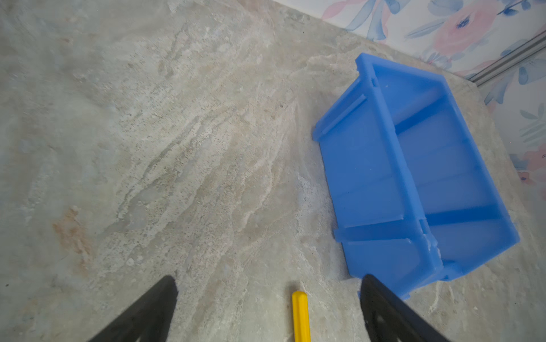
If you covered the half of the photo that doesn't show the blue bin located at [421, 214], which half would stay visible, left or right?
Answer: Right
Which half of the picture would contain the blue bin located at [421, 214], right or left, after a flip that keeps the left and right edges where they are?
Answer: Right
